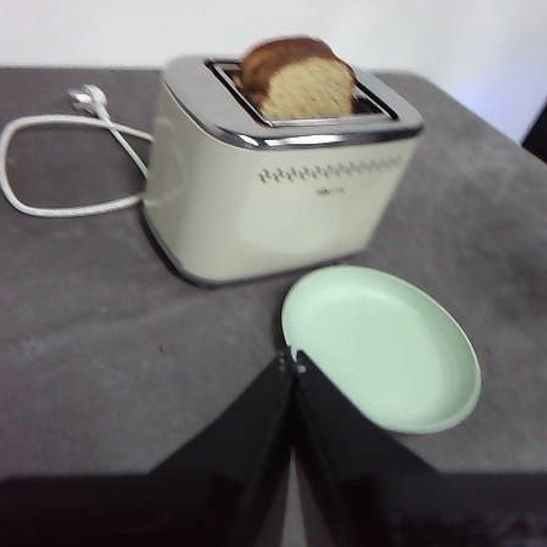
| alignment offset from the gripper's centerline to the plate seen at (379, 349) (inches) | right 3.4 / down 8.0 |
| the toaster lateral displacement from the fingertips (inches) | left 0.5 |
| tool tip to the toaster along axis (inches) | 13.9 |
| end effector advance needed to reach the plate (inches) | 14.5 |
